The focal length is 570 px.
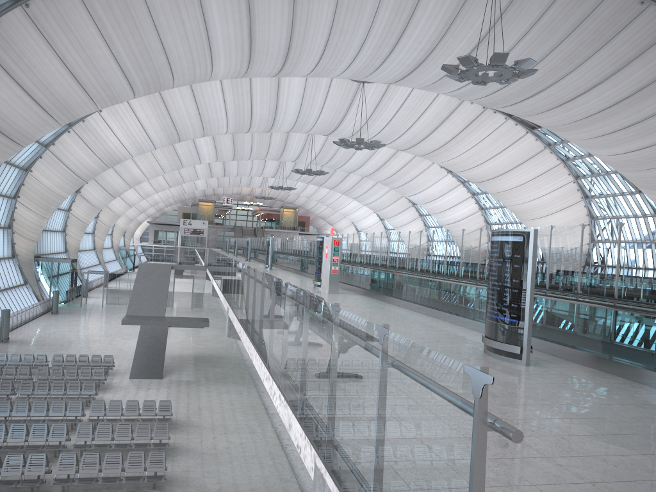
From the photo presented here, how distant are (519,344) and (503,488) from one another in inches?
180

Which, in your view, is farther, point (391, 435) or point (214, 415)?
point (214, 415)

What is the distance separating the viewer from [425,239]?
17908 mm

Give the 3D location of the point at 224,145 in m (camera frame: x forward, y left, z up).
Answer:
(62.57, 11.39, 11.11)

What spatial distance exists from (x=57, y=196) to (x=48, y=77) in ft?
70.7

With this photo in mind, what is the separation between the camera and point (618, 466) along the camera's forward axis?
4097 mm

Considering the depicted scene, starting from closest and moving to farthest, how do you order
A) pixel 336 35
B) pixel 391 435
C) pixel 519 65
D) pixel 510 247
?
pixel 391 435, pixel 510 247, pixel 519 65, pixel 336 35

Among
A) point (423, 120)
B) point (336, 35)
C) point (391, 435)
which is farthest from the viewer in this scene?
point (423, 120)

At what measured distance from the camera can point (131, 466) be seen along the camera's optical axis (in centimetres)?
1443

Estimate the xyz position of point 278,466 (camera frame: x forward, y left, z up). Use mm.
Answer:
(16507, 1424, -6413)

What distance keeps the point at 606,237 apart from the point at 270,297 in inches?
262

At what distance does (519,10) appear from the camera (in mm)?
27435

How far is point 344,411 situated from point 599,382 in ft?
16.0

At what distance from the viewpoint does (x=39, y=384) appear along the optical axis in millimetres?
20881

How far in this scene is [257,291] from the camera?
26.2ft

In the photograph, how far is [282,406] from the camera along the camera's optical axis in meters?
5.51

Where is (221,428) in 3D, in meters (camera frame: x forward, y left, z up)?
(19.60, 3.68, -6.29)

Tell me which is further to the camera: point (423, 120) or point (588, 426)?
point (423, 120)

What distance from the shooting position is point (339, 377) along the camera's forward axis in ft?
11.6

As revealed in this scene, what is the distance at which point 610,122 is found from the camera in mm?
34437

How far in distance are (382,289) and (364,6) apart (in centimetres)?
1584

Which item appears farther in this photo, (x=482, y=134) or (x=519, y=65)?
(x=482, y=134)

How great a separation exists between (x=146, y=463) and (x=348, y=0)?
21.1 meters
